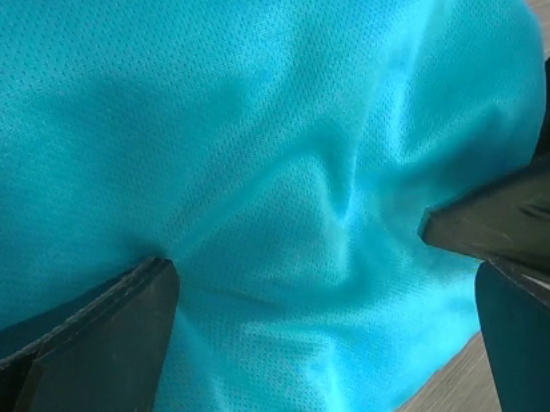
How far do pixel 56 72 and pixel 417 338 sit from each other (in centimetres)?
15.9

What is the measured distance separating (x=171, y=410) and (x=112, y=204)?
55mm

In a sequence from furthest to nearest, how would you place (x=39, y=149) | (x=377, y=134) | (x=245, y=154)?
(x=377, y=134) > (x=245, y=154) > (x=39, y=149)

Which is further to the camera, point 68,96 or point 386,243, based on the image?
point 386,243

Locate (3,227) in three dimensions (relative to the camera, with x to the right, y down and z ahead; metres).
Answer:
(-0.059, 0.005, 0.121)

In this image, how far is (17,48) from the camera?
0.378ft

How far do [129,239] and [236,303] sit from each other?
3.9 cm

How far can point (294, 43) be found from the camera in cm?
14.6

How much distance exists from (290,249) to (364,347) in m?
0.050

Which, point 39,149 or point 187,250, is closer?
point 39,149

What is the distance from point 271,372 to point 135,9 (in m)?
0.106

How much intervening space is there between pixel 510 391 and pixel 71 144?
116mm

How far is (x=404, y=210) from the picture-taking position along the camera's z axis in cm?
19.2

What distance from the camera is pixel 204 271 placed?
156 mm

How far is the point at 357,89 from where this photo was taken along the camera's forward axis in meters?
0.158

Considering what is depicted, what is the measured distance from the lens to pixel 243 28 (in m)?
0.137

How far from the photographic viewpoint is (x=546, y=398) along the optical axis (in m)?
0.095

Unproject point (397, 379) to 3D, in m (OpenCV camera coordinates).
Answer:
(0.048, 0.069, 0.202)

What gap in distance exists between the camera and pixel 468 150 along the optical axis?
193 mm

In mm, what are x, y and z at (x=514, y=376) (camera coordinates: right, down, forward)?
(54, 39, 112)

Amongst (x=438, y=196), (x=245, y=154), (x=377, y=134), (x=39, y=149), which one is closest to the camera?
(x=39, y=149)

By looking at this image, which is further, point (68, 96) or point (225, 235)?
point (225, 235)

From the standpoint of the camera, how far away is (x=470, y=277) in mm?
219
